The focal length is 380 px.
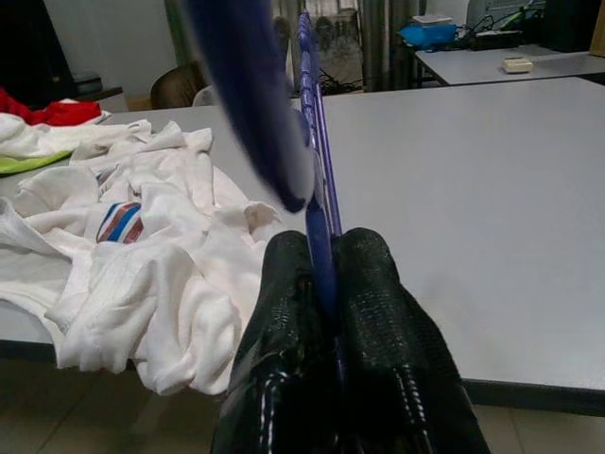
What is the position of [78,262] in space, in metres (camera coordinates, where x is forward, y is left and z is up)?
(0.270, 0.158, -0.027)

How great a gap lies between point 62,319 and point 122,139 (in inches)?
15.67

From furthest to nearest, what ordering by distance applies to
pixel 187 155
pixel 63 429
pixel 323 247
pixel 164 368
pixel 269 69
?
pixel 63 429
pixel 187 155
pixel 164 368
pixel 323 247
pixel 269 69

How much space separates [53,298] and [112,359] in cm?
9.2

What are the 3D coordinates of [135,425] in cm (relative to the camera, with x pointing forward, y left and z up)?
(95.0, 41.8, -49.7)

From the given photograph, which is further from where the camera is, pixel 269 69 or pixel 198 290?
pixel 198 290

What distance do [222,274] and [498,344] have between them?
0.16m

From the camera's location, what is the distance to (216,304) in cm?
21.0

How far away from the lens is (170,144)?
1.656 ft

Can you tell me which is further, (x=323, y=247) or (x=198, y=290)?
(x=198, y=290)

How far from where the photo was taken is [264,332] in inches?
2.37

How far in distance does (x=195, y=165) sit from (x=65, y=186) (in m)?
0.12

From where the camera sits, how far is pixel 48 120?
0.75m

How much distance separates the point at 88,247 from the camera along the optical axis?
0.29 m

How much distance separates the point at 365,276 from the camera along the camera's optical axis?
7.0 cm

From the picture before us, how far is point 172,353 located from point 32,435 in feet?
3.56

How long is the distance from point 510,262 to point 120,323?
0.773 ft

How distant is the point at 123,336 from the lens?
0.625ft

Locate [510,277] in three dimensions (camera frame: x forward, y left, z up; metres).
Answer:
(0.238, -0.128, -0.033)

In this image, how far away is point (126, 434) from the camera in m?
0.93

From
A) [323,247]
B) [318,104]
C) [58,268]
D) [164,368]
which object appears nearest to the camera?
[323,247]

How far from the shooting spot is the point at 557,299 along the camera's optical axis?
0.22 m
